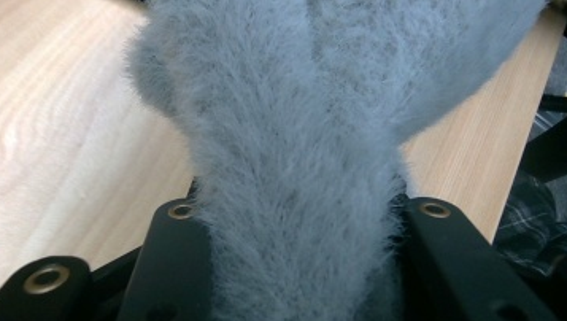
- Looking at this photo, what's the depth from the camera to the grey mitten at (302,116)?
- roughly 7.3 centimeters
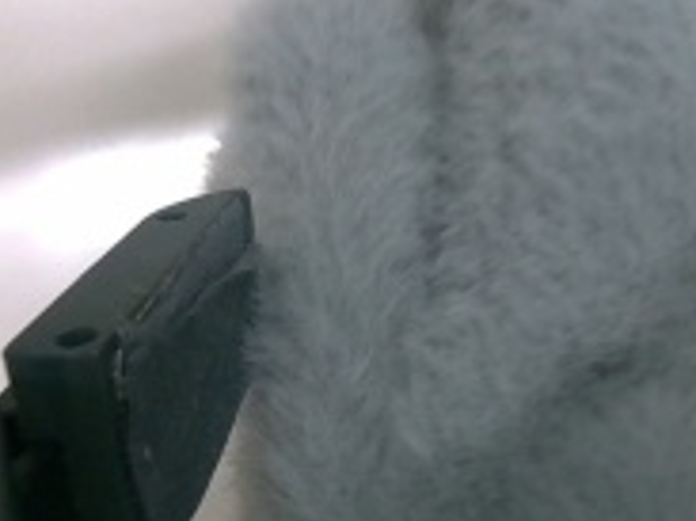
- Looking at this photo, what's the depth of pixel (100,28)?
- roughly 17.1 centimeters
